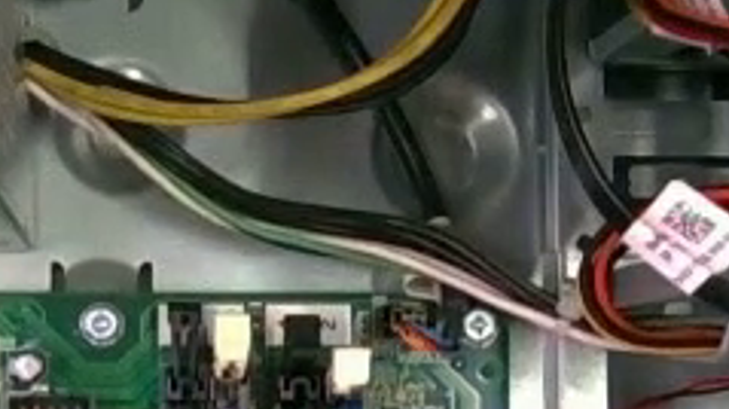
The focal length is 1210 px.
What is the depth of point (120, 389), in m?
0.230
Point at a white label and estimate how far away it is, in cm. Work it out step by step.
Pixel: (684, 236)
Endpoints: (650, 206), (727, 266)
Apparent size = sqrt((727 - 650)^2 + (266 - 206)^2) = 98 px
Actual size: about 1.3 cm
Distance = focal length * actual size / apparent size = 1210 * 1.3 / 98 = 16.1 cm
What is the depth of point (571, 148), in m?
0.176
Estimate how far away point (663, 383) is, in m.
0.249
